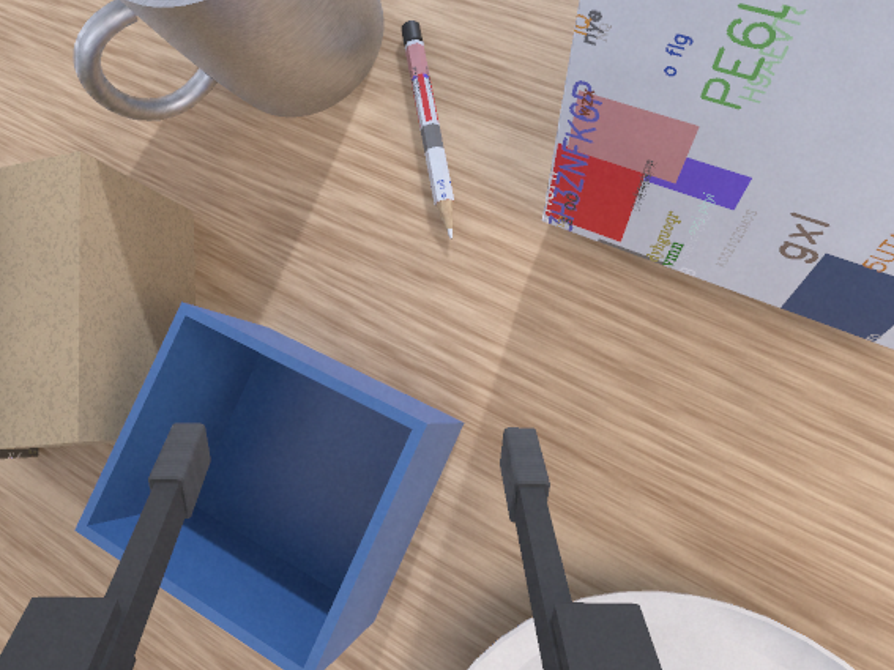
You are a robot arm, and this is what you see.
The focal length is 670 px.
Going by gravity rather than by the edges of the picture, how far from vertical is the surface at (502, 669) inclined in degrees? 59
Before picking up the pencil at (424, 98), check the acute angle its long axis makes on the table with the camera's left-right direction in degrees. 79
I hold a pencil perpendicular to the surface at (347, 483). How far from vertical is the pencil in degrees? 0
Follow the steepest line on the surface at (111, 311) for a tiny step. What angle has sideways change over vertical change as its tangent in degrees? 0
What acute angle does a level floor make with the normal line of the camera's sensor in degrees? 77
